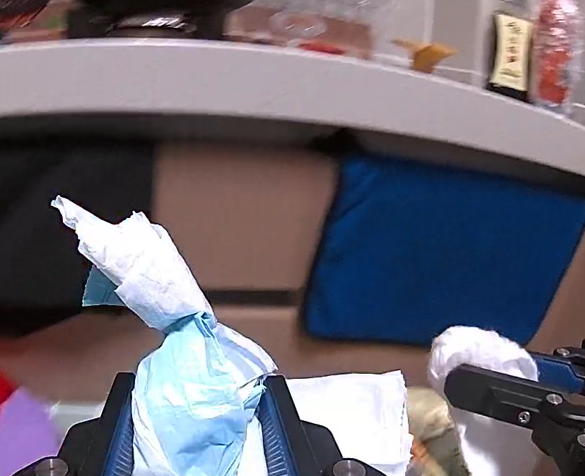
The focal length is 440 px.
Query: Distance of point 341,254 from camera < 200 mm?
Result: No
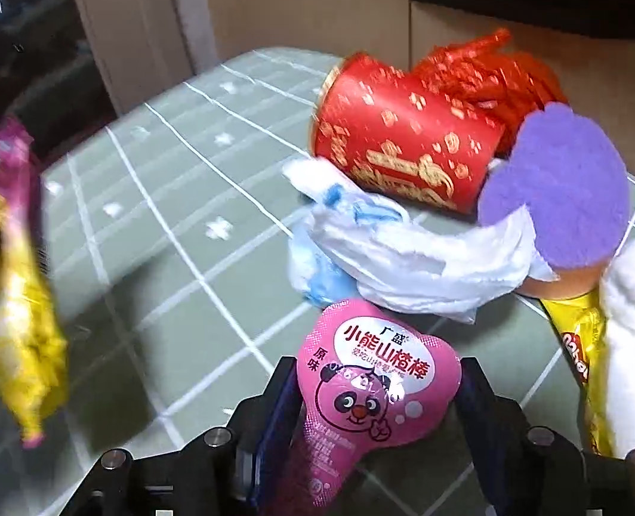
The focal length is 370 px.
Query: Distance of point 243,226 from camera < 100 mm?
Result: No
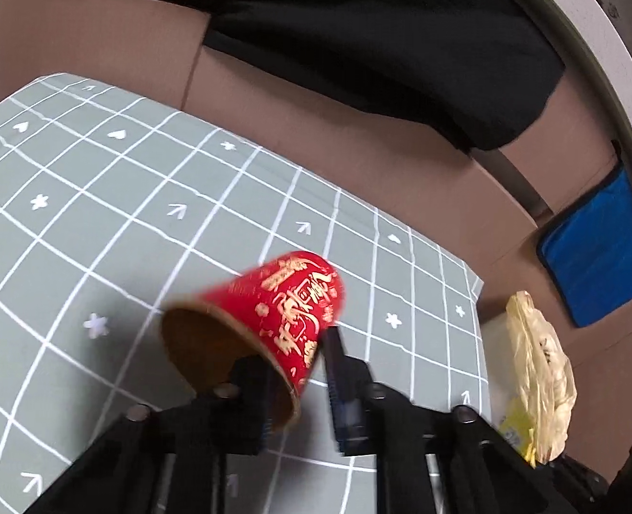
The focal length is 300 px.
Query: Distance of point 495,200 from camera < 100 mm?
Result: No
